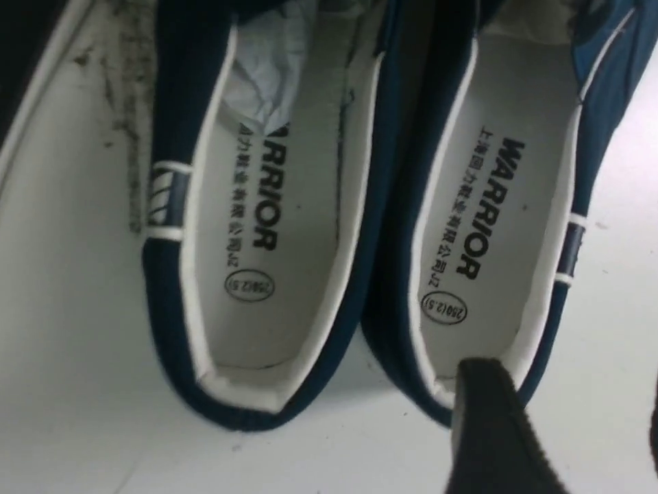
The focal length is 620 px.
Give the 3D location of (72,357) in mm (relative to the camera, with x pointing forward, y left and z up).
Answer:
(233, 96, -41)

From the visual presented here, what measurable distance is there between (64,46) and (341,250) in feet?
0.402

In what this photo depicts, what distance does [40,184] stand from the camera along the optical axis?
22.9 centimetres

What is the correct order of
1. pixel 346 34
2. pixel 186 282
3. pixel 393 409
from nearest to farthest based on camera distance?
pixel 186 282 < pixel 346 34 < pixel 393 409

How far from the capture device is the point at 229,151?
0.212 metres

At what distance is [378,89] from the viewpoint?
6.93 inches

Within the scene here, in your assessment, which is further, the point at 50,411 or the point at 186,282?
the point at 50,411

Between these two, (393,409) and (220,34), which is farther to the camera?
(393,409)

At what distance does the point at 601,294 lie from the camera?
0.258 metres

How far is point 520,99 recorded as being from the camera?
8.72 inches

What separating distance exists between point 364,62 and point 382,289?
6.6cm

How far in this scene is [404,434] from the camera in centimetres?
25.0

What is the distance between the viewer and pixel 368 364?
0.809 feet

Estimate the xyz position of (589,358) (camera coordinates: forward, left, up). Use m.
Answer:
(0.258, -0.108, -0.046)

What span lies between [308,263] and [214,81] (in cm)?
7.2

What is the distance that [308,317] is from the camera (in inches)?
8.52

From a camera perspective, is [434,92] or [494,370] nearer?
[494,370]

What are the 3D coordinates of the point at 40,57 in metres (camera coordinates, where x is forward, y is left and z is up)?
(0.201, 0.092, 0.061)

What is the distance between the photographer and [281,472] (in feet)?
0.802

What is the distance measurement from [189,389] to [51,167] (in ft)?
0.378

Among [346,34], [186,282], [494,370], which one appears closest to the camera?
[494,370]

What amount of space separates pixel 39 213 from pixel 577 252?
0.186 metres

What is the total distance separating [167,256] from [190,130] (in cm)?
3.6
